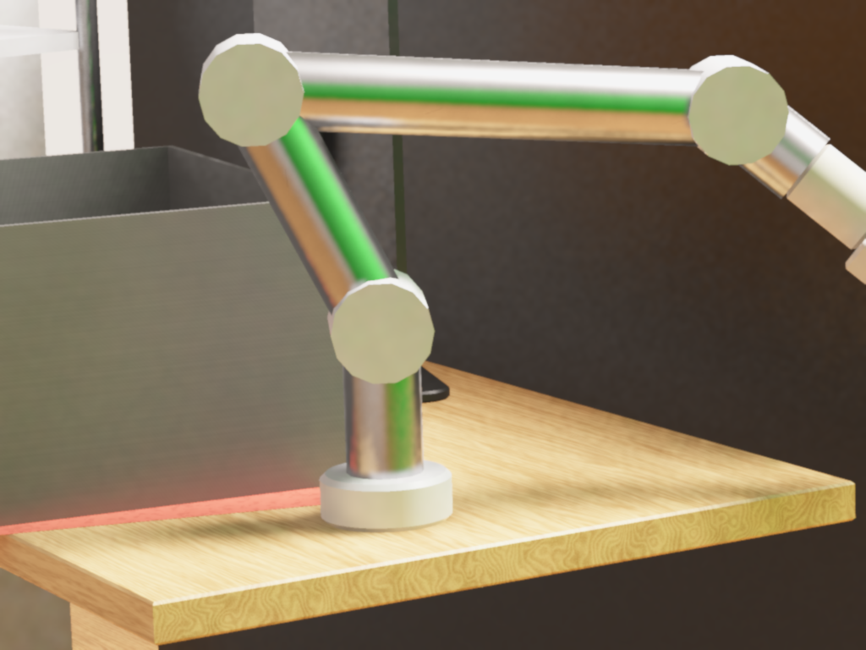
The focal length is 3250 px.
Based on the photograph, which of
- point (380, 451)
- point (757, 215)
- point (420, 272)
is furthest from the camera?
point (420, 272)

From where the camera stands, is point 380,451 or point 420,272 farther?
point 420,272

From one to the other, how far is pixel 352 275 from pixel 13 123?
145.2cm

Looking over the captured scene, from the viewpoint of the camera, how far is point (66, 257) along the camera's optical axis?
2362mm

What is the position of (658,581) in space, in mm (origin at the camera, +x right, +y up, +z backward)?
(202, -230, -2915)

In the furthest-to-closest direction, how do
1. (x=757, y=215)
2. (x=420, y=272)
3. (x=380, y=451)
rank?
(x=420, y=272), (x=757, y=215), (x=380, y=451)

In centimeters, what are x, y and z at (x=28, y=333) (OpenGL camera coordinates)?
(-29.3, -0.6, -235.9)

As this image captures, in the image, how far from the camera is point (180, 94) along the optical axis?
3653 mm

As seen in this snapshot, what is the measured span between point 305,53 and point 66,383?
11.97 inches

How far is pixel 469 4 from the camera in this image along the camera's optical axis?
10.118ft

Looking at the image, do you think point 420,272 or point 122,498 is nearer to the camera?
point 122,498

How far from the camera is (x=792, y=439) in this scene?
106.75 inches

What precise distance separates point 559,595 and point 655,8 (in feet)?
1.934

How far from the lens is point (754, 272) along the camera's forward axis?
273.1 centimetres

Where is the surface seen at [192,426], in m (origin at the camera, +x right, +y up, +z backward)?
(-0.179, -0.075, -2.419)

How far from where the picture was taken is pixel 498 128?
2.329 metres

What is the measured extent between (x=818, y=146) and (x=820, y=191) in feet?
0.107

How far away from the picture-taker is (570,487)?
2.438 metres

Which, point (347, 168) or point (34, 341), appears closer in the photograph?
point (34, 341)

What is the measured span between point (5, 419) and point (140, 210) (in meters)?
0.466

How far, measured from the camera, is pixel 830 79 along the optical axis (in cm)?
261.0

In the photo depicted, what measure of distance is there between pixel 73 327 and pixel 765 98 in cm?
52.9

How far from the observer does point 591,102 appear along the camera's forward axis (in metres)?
2.335
